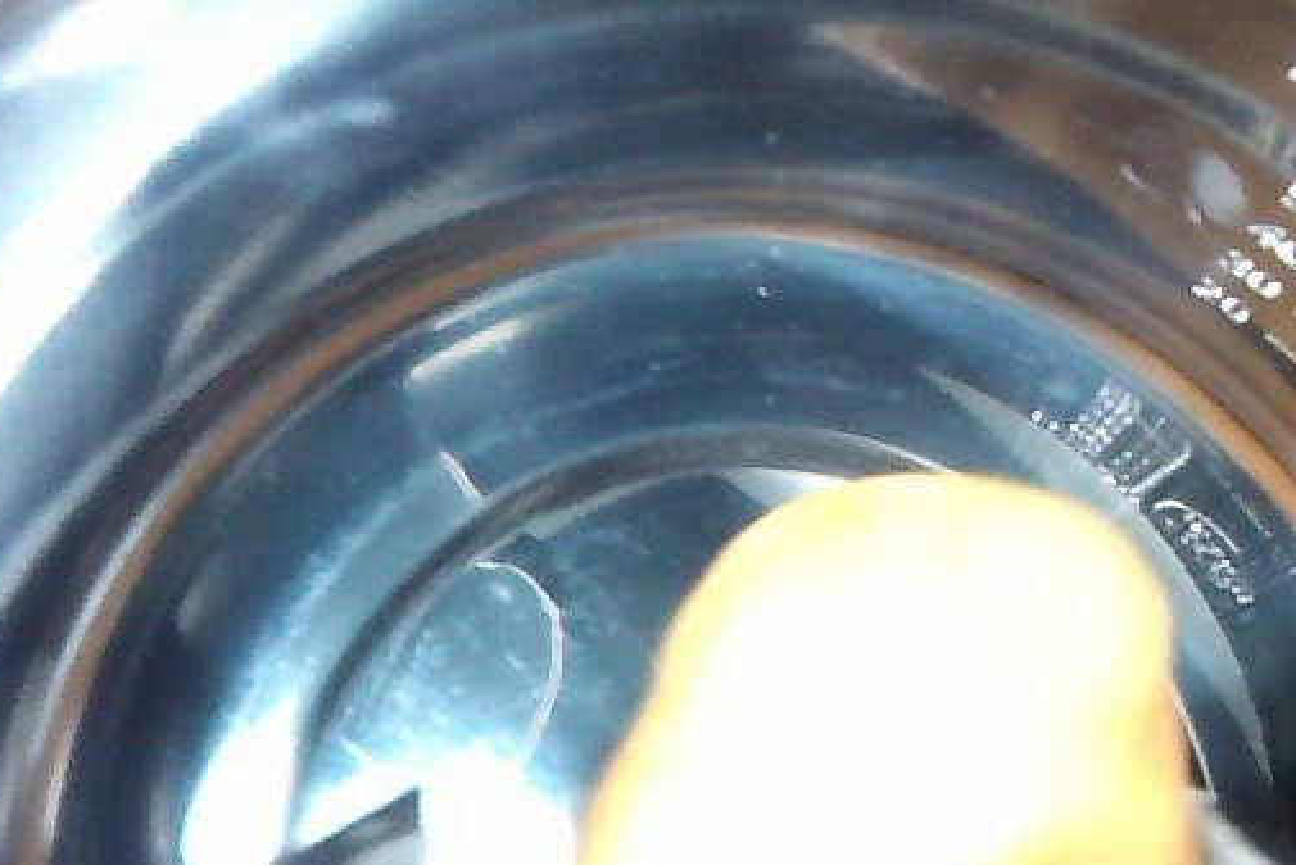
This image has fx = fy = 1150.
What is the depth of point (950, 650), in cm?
10.1
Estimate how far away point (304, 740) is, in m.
0.164
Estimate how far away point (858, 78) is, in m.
0.111
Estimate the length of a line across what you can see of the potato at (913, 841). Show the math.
Real size ≈ 6.1 cm
Edge pixels: (581, 841), (1202, 841)
Size in the image = 1202 − 581 = 621 px
